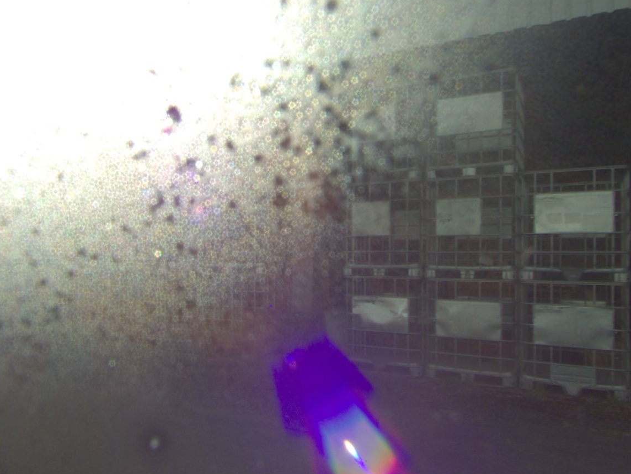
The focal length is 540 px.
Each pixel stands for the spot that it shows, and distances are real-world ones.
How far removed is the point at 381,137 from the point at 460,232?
4.81 ft

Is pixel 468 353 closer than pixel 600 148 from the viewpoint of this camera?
Yes

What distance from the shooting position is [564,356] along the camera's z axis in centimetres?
826

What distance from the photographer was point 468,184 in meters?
8.00

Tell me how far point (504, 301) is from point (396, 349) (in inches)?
62.8

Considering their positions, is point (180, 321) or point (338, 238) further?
point (338, 238)

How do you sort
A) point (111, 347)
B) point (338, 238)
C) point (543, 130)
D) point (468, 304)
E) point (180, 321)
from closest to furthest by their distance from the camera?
1. point (468, 304)
2. point (111, 347)
3. point (180, 321)
4. point (543, 130)
5. point (338, 238)

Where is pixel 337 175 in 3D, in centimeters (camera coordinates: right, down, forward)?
(72, -203, 1920)

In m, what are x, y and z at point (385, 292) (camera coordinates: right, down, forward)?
(0.99, 0.78, 8.13)

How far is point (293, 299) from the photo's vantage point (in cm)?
722

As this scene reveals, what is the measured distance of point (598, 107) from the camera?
13.4 meters

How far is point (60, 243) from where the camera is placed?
10054mm

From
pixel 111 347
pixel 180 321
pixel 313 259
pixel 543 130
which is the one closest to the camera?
pixel 313 259

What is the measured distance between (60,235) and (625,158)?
15.7 metres

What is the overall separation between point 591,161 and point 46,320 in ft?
51.7

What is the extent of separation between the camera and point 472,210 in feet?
21.5

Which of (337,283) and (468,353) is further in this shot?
(337,283)

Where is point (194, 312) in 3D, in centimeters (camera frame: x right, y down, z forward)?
(-222, 134, 970)

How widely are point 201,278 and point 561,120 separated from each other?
405 inches

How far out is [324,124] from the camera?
301 inches

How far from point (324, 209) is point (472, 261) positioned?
2.24m

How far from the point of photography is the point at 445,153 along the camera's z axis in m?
6.66

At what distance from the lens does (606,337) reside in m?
5.96
